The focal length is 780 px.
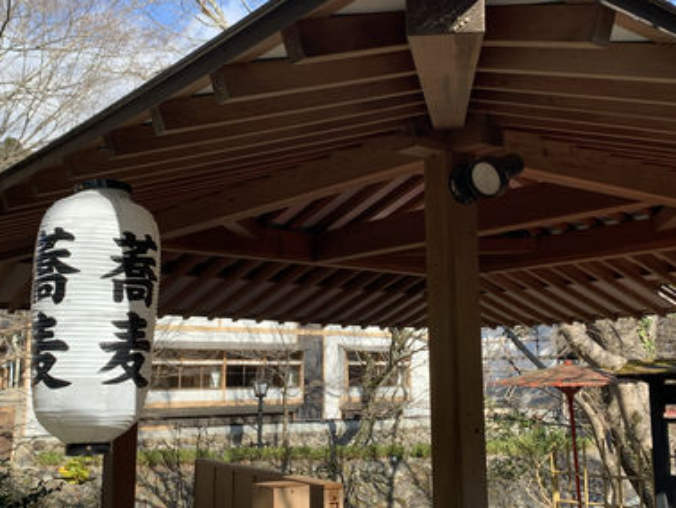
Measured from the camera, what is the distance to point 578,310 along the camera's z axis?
9.15 m

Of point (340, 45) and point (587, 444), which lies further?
point (587, 444)

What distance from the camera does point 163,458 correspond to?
733 inches

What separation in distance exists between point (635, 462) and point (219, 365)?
677 inches

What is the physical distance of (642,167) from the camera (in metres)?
4.21

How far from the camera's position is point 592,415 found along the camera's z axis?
47.9 ft

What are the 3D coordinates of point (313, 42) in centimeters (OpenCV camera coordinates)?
(-8, -72, 262)

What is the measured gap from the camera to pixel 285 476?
12.6 feet

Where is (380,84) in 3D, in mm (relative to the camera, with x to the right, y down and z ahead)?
(179, -716, 3252)

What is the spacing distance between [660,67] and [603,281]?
5.63 metres

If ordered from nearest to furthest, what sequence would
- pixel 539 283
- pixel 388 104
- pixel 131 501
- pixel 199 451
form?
pixel 388 104 < pixel 131 501 < pixel 539 283 < pixel 199 451

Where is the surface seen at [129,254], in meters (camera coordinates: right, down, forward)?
(-0.94, 0.00, 3.53)

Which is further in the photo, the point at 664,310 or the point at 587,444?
the point at 587,444

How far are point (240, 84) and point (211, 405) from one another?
83.3 ft

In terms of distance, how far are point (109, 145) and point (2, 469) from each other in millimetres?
14077

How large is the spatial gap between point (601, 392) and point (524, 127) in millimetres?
11411

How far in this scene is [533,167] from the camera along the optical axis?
393cm

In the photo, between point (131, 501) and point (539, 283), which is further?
point (539, 283)

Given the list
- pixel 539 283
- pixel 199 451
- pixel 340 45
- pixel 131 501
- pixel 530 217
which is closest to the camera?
pixel 340 45

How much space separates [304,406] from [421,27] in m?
27.2

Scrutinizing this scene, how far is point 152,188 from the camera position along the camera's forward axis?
15.3 feet

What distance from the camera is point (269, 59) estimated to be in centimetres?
289

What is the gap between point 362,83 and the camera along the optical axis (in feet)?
10.3
